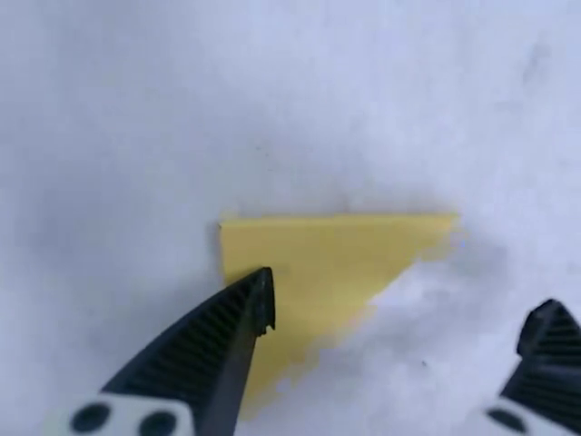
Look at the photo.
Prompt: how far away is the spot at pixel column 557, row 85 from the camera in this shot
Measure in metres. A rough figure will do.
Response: 0.11 metres

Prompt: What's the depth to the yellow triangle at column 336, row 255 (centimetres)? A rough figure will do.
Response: 14 centimetres

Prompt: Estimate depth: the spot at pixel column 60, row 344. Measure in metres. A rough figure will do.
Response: 0.15 metres

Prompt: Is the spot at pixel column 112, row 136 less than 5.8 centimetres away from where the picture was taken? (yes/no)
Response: No

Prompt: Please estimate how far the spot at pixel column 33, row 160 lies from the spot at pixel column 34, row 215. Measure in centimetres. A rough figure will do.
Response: 2 centimetres

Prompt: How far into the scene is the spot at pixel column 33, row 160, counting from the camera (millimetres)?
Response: 128 millimetres

